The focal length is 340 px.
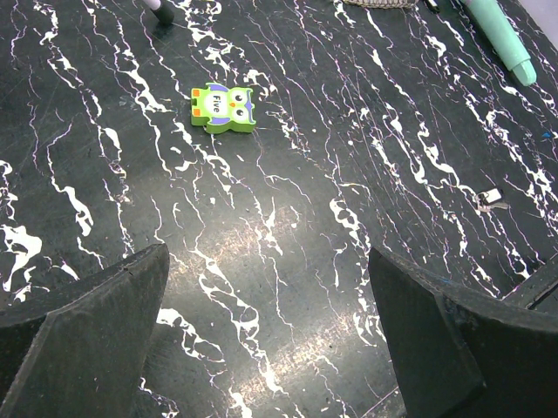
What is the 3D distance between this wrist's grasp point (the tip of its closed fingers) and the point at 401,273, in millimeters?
58

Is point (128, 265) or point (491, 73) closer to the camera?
point (128, 265)

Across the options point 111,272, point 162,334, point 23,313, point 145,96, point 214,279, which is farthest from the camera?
point 145,96

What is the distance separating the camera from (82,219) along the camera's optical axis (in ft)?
1.05

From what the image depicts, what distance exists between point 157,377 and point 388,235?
282 mm

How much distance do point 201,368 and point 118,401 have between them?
221 mm

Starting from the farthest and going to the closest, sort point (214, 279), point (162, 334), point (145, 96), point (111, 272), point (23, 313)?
point (145, 96) > point (214, 279) > point (162, 334) > point (111, 272) > point (23, 313)

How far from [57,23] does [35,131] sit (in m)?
0.14

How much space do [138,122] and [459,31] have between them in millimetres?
531

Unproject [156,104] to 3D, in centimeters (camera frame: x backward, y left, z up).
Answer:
(-37.5, 12.8, 11.8)

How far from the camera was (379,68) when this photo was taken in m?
0.48

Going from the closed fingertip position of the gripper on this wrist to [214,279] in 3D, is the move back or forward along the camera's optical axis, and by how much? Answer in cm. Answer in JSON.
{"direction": "forward", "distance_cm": 18.3}

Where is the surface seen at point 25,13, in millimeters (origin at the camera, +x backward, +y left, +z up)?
(-370, 271, 218)

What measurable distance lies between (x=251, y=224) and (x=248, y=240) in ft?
0.06

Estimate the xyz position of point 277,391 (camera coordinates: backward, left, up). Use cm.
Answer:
(-31.5, -0.5, -16.7)

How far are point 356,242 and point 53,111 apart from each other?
0.35 metres

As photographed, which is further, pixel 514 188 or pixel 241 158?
pixel 514 188

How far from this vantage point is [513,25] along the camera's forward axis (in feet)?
1.97

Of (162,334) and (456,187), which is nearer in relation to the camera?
(162,334)

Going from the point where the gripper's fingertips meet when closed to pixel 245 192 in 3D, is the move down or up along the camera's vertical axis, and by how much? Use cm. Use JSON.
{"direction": "up", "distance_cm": 3.9}

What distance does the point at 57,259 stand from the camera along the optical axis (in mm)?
302

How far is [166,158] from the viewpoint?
1.179 feet

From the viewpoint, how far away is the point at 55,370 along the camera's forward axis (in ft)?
0.23

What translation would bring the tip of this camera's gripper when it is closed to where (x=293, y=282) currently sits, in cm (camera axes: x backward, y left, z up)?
(-20.2, -2.3, -5.5)

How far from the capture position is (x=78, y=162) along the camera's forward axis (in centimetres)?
33.4

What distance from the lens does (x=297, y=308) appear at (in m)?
0.34

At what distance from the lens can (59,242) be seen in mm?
307
